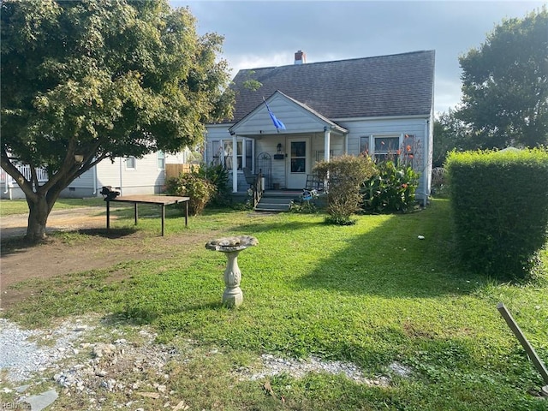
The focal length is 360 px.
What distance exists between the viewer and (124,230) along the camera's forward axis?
9.74 metres

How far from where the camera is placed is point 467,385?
281 centimetres

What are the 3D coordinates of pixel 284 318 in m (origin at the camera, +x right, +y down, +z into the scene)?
(0.12, 1.25, 4.03)

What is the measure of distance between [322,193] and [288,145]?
3974 mm

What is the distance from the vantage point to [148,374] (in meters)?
3.01

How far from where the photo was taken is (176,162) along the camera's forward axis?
28.7 meters

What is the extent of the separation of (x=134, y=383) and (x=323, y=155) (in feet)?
46.0

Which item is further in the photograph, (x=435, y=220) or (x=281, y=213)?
(x=281, y=213)

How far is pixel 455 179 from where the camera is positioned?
5.79 m

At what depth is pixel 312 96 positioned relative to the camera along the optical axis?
57.6 ft

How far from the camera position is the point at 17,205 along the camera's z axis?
15328mm

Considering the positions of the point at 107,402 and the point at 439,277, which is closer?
the point at 107,402

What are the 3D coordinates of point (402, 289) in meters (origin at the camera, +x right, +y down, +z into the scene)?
(1.77, 1.16, 4.98)

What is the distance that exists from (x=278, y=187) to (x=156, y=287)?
11.8 meters

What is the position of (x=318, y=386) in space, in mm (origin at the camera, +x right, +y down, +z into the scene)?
(349, 1406, 2818)

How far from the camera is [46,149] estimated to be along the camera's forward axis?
7836 millimetres

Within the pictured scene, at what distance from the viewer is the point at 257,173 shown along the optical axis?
1692 cm

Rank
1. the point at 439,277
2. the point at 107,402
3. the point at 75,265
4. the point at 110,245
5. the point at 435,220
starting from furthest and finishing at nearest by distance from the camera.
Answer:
the point at 435,220, the point at 110,245, the point at 75,265, the point at 439,277, the point at 107,402

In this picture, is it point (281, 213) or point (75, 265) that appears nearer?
point (75, 265)

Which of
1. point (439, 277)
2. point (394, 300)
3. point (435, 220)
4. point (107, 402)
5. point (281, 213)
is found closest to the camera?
point (107, 402)

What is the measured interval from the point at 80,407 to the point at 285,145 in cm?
1471

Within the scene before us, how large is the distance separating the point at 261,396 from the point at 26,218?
12662 mm

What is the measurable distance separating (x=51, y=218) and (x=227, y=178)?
663 cm
